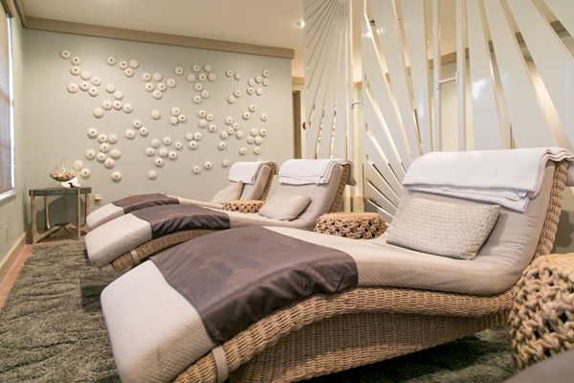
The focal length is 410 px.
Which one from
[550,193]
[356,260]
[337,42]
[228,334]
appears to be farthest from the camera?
[337,42]

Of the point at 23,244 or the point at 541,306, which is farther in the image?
the point at 23,244

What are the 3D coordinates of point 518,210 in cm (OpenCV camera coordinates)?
(94, 8, 166)

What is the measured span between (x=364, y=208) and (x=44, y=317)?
2330mm

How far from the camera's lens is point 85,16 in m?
4.81

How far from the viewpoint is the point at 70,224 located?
493 cm

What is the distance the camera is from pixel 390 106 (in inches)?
115

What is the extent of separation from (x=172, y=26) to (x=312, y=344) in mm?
4942

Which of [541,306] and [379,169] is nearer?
[541,306]

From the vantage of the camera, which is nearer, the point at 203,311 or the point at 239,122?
the point at 203,311

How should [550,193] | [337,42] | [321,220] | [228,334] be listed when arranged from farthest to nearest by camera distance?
[337,42] → [321,220] → [550,193] → [228,334]

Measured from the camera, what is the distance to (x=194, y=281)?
1.27m

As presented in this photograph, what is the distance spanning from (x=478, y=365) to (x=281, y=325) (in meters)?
0.84

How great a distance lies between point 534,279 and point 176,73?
206 inches

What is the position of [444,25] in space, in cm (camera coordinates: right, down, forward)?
(196, -207, 511)

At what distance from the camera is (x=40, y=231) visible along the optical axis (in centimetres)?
481

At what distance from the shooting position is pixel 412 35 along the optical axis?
2.72 m

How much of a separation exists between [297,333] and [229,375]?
9.1 inches

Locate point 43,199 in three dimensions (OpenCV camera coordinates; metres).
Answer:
(-2.91, 0.10, 4.89)

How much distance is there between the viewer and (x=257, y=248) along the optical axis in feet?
4.74

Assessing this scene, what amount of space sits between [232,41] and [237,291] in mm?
5331

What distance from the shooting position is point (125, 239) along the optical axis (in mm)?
2186

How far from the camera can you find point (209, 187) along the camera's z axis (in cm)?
577
